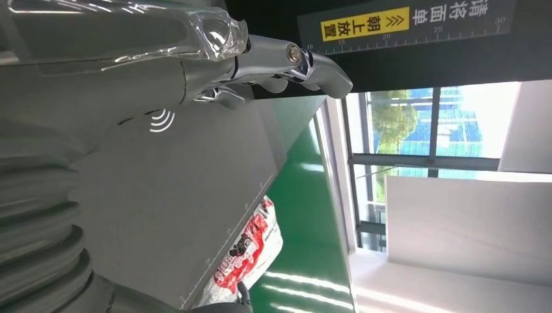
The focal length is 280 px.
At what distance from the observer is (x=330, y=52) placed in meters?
0.32
